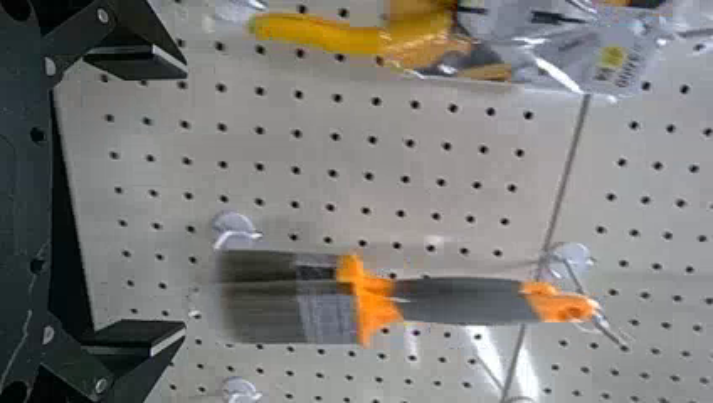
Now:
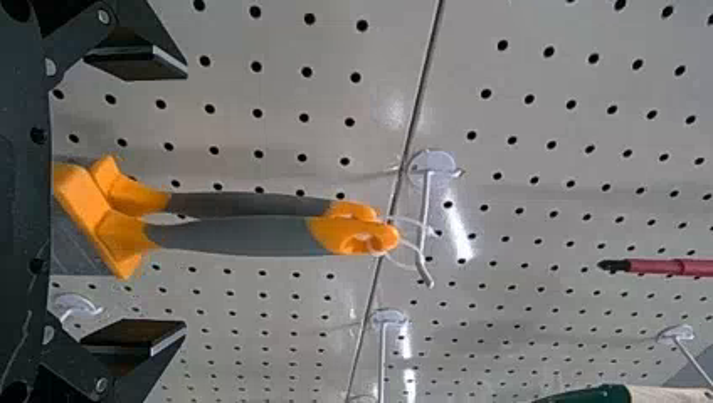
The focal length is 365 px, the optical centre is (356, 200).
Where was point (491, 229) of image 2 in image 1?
[620, 313]
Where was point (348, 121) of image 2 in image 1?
[504, 221]
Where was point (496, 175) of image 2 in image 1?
[622, 262]
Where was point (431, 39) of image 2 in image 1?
[568, 160]
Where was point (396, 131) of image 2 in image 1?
[540, 229]
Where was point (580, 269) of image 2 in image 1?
[709, 354]
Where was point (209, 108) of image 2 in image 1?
[399, 213]
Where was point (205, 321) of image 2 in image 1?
out of view
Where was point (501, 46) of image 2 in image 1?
[620, 163]
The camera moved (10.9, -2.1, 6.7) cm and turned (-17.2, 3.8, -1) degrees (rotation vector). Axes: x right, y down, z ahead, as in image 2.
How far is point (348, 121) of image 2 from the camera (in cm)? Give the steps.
Same point in image 1: (504, 221)
Lens distortion: small
With the camera's turn undone = (504, 221) rotated by (17.2, -3.8, 1) degrees = (481, 113)
Shift in x = 481 - 348 = 133 px
Pixels from centre = 481 - 356 = 125 px
Depth = (focal length * move right - pixels from centre * move ahead) / shift = (365 * 10.9 - 125 * 6.7) / 133 = (3978.5 - 837.5) / 133 = 3141 / 133 = 23.6 cm
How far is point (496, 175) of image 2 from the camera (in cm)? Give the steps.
Same point in image 1: (622, 262)
Lens distortion: small
With the camera's turn undone = (622, 262) rotated by (17.2, -3.8, 1) degrees = (585, 155)
Shift in x = 585 - 496 = 89 px
Pixels from centre = 585 - 356 = 229 px
Depth = (focal length * move right - pixels from centre * move ahead) / shift = (365 * 10.9 - 229 * 6.7) / 89 = (3978.5 - 1534.3) / 89 = 2444.2 / 89 = 27.5 cm
